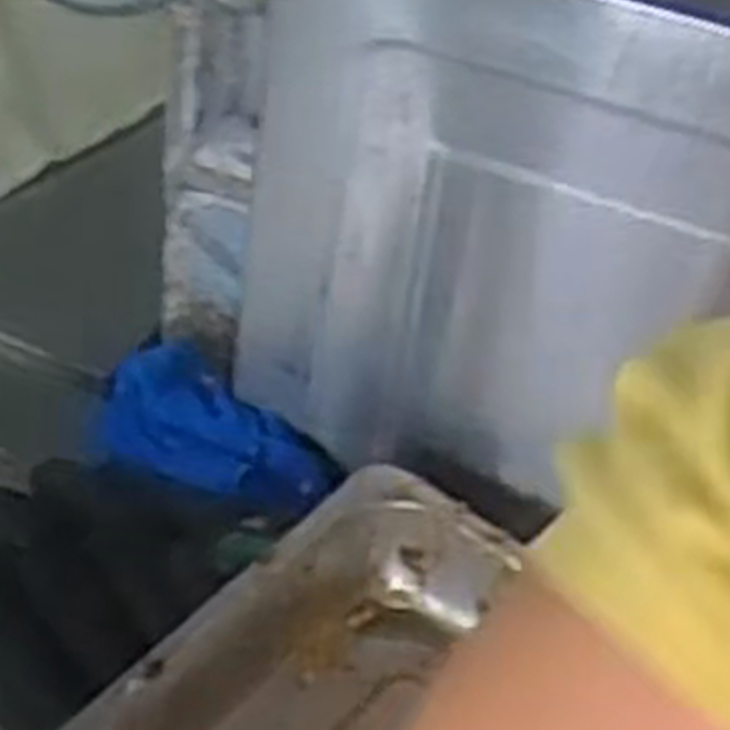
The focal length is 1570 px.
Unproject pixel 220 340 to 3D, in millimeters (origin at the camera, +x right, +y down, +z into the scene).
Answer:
(-80, -13, 865)

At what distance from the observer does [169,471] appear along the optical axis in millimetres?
701

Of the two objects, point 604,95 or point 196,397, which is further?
point 196,397

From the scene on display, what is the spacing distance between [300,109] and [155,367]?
176 millimetres

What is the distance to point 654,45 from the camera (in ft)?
1.798

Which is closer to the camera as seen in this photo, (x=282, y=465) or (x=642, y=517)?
(x=642, y=517)

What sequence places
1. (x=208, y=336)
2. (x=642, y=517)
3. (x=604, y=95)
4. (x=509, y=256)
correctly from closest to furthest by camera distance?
(x=642, y=517)
(x=604, y=95)
(x=509, y=256)
(x=208, y=336)

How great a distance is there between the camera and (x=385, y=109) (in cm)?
61.0

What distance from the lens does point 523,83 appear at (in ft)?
1.888

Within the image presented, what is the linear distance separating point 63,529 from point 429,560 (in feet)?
0.514

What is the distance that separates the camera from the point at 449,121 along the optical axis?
1.956 ft

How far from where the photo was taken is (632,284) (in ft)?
2.022

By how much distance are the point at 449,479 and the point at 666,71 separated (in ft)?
0.713

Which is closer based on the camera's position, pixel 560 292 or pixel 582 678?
pixel 582 678

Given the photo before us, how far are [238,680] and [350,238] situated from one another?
0.621 feet

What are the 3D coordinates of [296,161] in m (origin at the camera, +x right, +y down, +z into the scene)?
(-0.028, -0.084, 0.644)

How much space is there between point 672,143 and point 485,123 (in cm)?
6.9

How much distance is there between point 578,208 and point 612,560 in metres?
0.271

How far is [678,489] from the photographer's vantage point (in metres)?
0.340

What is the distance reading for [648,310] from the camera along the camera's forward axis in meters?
0.623

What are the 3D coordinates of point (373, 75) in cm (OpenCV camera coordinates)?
(0.3, -11.1, 60.0)

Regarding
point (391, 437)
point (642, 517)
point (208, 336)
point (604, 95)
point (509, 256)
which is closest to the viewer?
point (642, 517)

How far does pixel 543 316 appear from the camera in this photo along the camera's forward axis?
647mm
